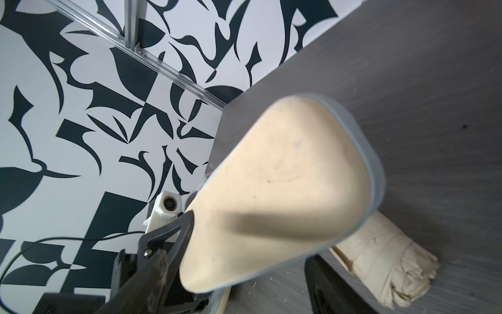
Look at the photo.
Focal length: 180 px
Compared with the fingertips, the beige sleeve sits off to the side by 12.1 cm to the right.
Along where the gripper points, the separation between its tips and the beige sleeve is 2.7 cm.
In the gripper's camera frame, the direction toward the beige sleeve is down.
